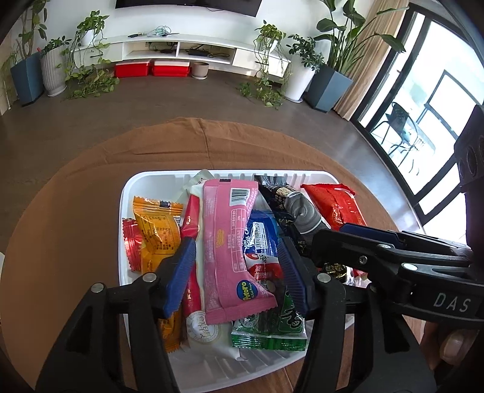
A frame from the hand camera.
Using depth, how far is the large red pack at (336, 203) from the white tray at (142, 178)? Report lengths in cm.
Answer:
19.2 centimetres
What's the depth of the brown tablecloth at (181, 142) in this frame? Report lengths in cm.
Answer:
24.0 centimetres
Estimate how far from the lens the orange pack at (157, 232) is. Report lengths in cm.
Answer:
10.9 centimetres
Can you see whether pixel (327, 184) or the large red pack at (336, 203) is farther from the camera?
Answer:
pixel (327, 184)
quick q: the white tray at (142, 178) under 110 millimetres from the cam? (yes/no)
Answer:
no
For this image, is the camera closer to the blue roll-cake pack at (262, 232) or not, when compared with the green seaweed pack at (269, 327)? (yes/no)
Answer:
no
